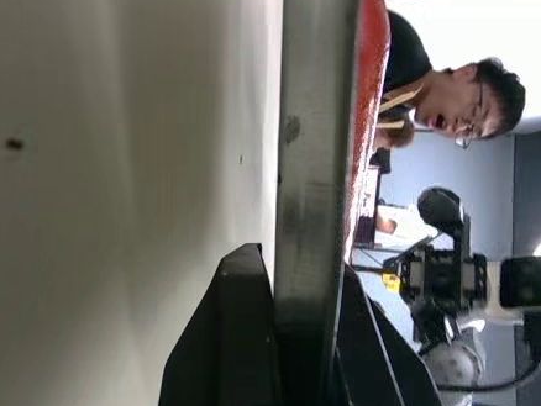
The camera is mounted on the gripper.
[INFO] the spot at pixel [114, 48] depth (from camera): 9.5 centimeters
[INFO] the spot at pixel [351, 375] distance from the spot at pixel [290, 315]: 1.1 centimeters
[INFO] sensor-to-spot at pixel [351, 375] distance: 6.1 centimeters
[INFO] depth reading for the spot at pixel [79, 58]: 8.5 centimeters
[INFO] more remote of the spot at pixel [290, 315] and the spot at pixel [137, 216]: the spot at pixel [137, 216]
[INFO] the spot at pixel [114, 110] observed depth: 9.6 centimeters
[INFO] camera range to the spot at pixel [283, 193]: 6.0 centimeters
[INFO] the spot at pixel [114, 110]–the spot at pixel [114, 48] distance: 1.2 centimeters
